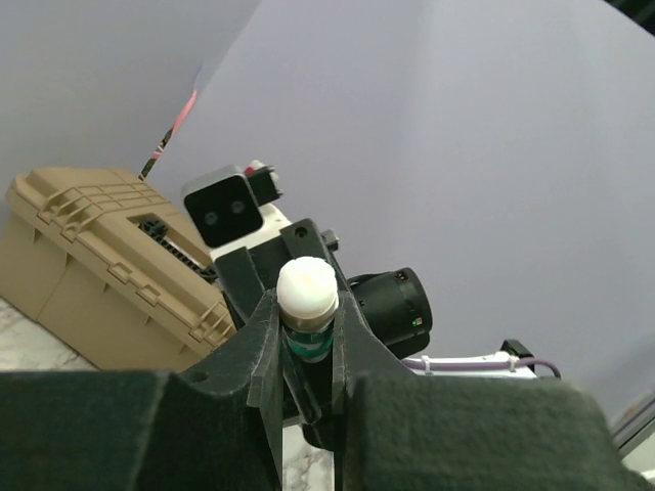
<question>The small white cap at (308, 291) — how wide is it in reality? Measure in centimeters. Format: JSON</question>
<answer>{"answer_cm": 1.8}</answer>
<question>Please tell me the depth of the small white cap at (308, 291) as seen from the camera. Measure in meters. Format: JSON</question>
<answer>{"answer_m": 0.120}</answer>
